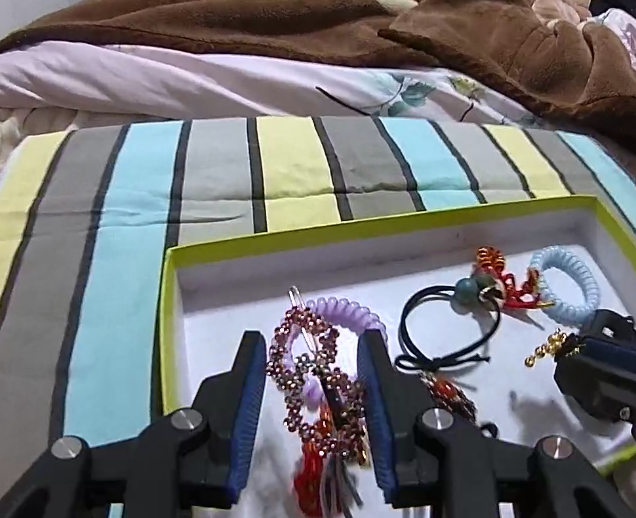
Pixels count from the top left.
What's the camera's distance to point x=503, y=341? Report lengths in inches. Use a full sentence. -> Relative to the camera, point x=503, y=341 sits at a depth of 7.6 in.
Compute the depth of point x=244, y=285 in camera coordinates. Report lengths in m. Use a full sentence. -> The camera sees point x=244, y=285 at a depth of 0.197 m.
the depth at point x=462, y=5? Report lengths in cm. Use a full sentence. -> The distance between the lens and point x=462, y=5 is 57.5 cm.
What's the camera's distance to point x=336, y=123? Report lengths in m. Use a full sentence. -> The camera is separated from point x=336, y=123 by 0.308 m.
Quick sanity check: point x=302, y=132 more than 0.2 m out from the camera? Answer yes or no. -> yes
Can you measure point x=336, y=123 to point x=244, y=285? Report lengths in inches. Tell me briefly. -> Straight-line distance, point x=336, y=123 to point x=244, y=285: 6.8 in.
